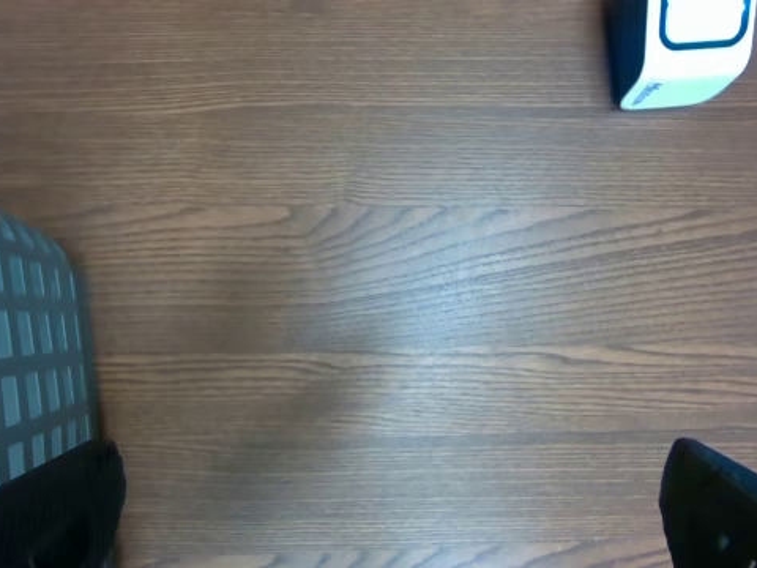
The end effector points straight at the white barcode scanner after shifting 0.230 m to the right and 0.070 m up.
The depth of the white barcode scanner is 0.395 m.
